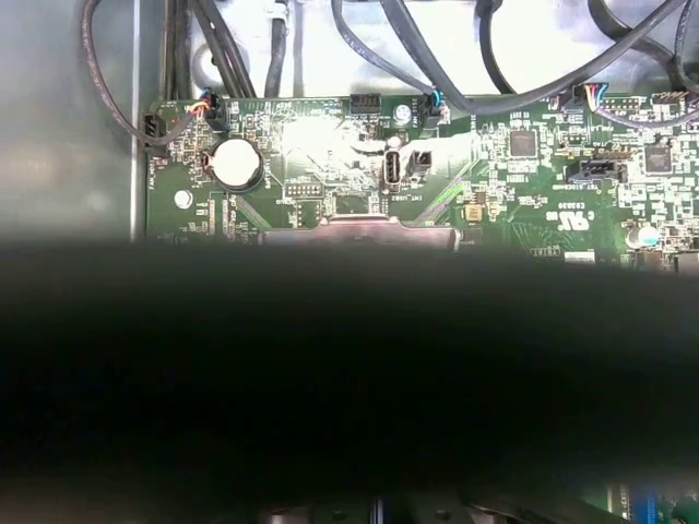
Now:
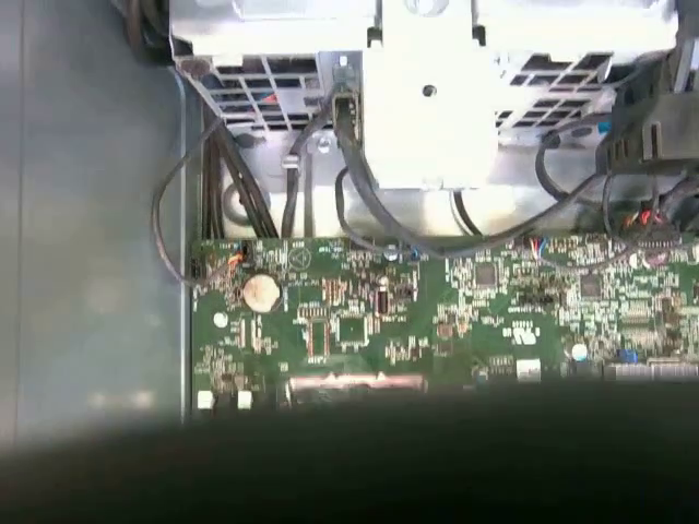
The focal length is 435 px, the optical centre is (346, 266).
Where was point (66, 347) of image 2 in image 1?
out of view
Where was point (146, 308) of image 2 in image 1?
[70, 143]
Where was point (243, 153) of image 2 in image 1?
[218, 4]
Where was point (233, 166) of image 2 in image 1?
[203, 14]
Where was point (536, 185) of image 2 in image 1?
[584, 40]
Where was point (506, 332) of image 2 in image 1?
[550, 215]
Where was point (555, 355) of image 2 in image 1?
[614, 244]
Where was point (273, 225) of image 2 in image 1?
[253, 90]
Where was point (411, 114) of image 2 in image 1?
out of view
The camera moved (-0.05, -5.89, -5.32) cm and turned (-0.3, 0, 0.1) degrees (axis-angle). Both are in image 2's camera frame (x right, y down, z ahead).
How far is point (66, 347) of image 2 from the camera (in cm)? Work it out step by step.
Match in image 1: out of view, so can't triangulate
Depth by eye: about 12.9 cm
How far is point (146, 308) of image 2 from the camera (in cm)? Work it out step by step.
Match in image 1: (70, 143)
Lens distortion: small
With the camera's turn undone = (70, 143) rotated by (0.3, 0, -0.1) degrees = (69, 141)
Shift in y = 141 - 308 = -167 px
Pixels from centre = 141 - 266 = -125 px
Depth = (focal length * move down - pixels from centre * move ahead) / shift = (435 * (-5.89) - (-125) * (-5.32)) / (-167) = (-2562.15 - 665) / (-167) = -3227.15 / (-167) = 19.3 cm
